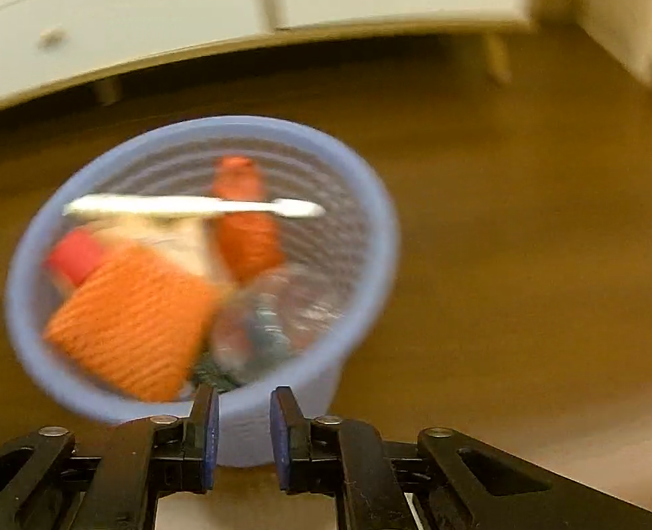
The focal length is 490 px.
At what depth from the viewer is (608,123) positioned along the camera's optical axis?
2.121 ft

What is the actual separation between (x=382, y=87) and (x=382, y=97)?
0.103ft

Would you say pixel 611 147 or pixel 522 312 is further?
pixel 611 147

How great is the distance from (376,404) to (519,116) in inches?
18.63

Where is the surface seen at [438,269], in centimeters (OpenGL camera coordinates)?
(10.9, -0.4, -48.5)

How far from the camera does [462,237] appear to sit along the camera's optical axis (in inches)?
20.15

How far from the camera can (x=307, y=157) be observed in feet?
0.99

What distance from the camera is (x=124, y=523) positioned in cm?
5.6

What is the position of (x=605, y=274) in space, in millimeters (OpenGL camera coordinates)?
(292, -8, -470)

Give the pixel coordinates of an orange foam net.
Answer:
(137,324)

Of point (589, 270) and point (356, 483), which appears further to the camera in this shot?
point (589, 270)

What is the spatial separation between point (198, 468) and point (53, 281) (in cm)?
24.0

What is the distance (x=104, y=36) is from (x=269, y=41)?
0.22 m

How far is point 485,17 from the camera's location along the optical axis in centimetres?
62.1

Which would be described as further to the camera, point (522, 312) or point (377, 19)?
point (377, 19)

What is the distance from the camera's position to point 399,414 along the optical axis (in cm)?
38.8

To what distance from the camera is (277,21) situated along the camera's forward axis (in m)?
0.61

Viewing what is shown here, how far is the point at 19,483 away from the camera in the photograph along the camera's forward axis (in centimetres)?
6.1
